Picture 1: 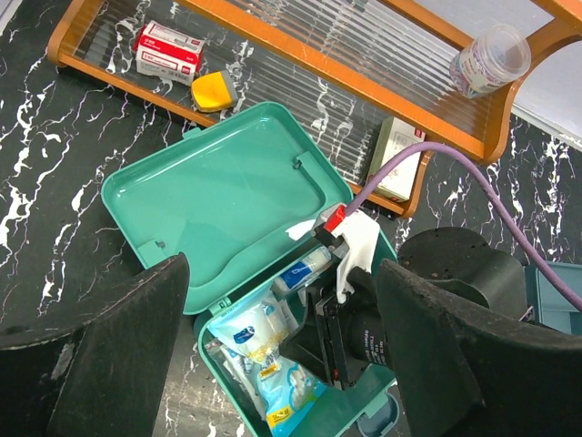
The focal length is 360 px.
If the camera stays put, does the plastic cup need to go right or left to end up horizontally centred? Left
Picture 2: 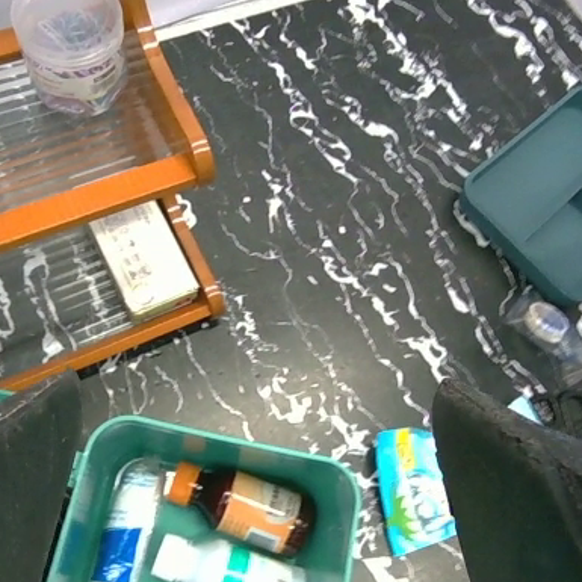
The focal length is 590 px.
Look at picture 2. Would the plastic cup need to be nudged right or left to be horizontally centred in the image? Right
